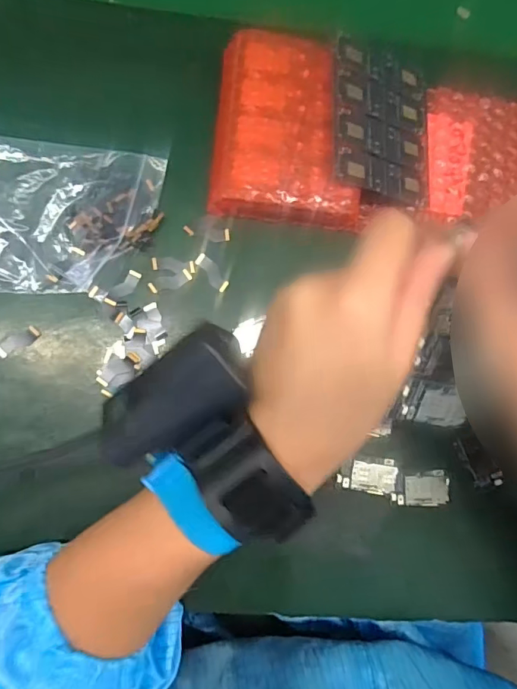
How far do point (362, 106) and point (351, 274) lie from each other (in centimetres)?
17.2

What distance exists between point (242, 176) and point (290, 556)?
0.233 metres

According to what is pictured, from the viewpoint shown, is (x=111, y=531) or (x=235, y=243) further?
(x=235, y=243)

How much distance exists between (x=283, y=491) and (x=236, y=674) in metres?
0.163

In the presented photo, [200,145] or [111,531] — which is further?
[200,145]

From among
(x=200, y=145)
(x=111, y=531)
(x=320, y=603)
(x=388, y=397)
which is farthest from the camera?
(x=200, y=145)

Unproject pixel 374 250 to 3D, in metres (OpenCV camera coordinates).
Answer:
(0.045, -0.037, 0.184)

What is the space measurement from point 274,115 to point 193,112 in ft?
0.195

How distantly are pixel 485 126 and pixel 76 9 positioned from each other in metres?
0.296

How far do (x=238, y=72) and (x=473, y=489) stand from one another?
0.308 meters

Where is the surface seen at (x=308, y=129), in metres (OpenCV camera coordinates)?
(0.031, -0.136, 0.295)

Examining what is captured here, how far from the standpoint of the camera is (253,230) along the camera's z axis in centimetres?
30.7

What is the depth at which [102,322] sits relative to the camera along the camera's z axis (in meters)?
0.295

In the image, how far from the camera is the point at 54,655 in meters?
0.208

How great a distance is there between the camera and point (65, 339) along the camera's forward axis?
0.960ft

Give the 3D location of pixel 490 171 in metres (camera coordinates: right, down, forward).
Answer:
(0.164, -0.122, 0.331)

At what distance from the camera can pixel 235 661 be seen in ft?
0.966

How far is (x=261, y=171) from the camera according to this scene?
0.288m

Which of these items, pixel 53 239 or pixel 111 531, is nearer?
pixel 111 531

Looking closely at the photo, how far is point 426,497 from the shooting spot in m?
0.300

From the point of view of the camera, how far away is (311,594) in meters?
0.281

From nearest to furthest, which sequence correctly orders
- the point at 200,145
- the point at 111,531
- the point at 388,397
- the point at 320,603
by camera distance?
the point at 388,397 → the point at 111,531 → the point at 320,603 → the point at 200,145

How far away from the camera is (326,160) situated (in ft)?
0.956
